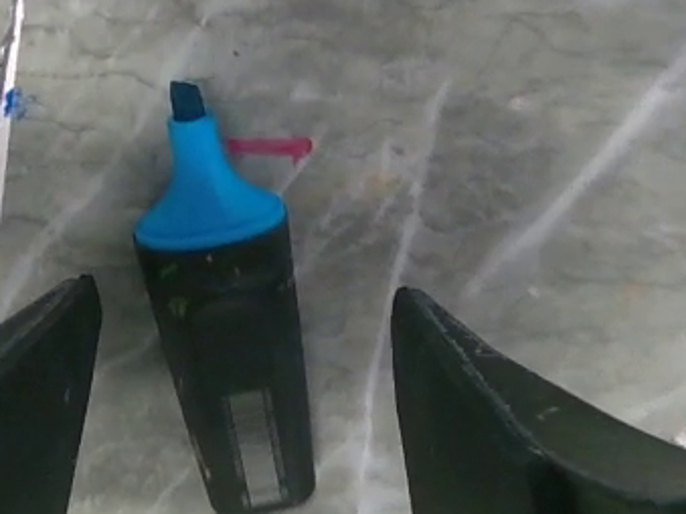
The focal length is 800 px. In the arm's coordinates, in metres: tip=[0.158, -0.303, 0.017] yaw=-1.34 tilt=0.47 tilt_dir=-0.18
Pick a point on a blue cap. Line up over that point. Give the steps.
Blue cap: pixel (209, 207)
Spot straight below the gripper: (245, 301)
Error right in the image ≈ -0.006 m
Error up in the image ≈ 0.022 m
Image right, in the arm's axes = (cos(yaw), sin(yaw)) = (cos(-1.34), sin(-1.34)) = (0.229, -0.973)
Image up, in the arm's axes = (-sin(yaw), cos(yaw)) = (0.973, 0.229)
Move = error right * image right + error up * image up = -0.006 * (0.229, -0.973) + 0.022 * (0.973, 0.229) = (0.020, 0.011) m
Target = tip + move = (0.158, -0.303) + (0.020, 0.011) = (0.178, -0.292) m
Distance to move = sqrt(0.020^2 + 0.011^2) = 0.023 m
Already lined up (within 0.02 m)? 0.023 >= 0.02, so no
